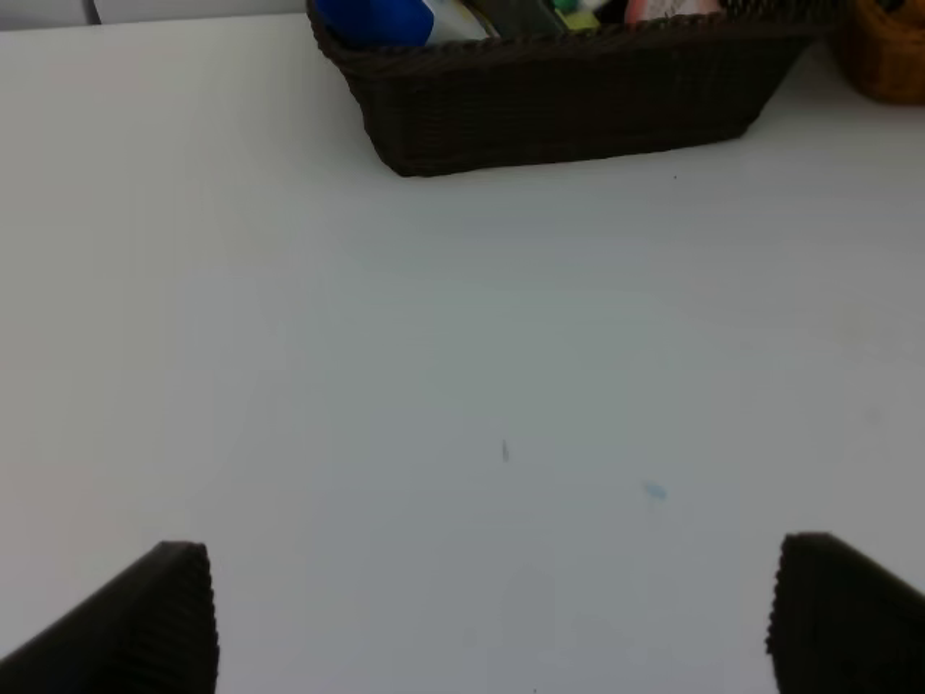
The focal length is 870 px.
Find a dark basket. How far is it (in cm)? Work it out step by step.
Position in the image: (564, 109)
Endpoints: (349, 88), (778, 88)
Size in the image = 778 - 349 = 429 px
Actual size ~ 25.4 cm
Distance = focal length * actual size / size in the image = 870 * 25.4 / 429 = 51.5 cm
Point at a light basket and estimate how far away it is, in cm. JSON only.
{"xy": [882, 44], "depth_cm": 55.9}
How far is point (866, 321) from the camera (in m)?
0.485
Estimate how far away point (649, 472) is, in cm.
42.5
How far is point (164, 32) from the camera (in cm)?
61.7
